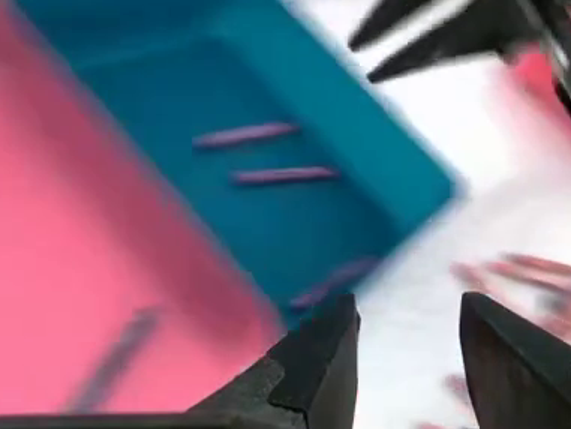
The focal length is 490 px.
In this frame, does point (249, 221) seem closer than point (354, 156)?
Yes

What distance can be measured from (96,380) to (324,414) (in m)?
0.216

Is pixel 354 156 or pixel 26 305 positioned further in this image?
pixel 354 156

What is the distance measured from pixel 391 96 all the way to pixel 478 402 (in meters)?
0.445

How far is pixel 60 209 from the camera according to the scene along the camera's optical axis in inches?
11.67

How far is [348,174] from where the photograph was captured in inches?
15.97

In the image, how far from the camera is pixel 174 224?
10.30 inches

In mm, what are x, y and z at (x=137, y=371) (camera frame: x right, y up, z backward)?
(-75, -81, -261)

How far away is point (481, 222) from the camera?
17.47 inches

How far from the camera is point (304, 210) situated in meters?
0.366

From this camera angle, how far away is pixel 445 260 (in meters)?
0.398

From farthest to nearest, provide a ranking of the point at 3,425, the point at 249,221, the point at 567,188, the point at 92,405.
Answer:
the point at 567,188
the point at 249,221
the point at 92,405
the point at 3,425

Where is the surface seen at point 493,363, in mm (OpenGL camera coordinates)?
(36, -26, -78)

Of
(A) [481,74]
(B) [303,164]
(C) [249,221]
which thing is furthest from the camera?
(A) [481,74]

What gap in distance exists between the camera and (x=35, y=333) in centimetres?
25.5

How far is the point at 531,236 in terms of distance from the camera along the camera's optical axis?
0.466 m

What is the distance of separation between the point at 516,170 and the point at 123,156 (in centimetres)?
42.9

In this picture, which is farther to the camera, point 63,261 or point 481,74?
point 481,74

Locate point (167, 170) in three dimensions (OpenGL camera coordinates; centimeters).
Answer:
(-7.6, 2.9, -34.0)

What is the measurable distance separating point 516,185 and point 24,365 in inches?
18.39

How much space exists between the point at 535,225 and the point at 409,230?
181 millimetres

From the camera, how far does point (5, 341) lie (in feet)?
0.819

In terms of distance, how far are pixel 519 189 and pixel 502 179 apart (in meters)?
0.023
